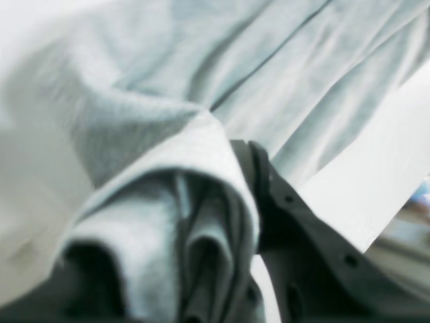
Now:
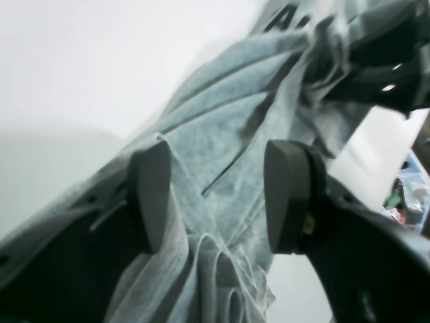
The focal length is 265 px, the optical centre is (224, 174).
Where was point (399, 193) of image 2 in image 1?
out of view
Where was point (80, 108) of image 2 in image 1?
out of view
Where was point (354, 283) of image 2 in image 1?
on the gripper
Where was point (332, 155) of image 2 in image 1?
out of view
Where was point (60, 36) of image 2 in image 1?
out of view
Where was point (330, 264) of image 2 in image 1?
on the gripper
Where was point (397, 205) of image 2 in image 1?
out of view
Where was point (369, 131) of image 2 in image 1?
out of view
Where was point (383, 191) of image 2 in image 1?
out of view
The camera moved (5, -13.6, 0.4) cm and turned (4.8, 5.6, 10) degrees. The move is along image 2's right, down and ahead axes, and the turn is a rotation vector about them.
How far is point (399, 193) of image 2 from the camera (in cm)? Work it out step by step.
Match in image 1: out of view, so can't triangulate
Depth by eye ≈ 131.6 cm
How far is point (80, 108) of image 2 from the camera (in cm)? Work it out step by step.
Match in image 1: out of view, so can't triangulate
Depth by eye ≈ 17.6 cm
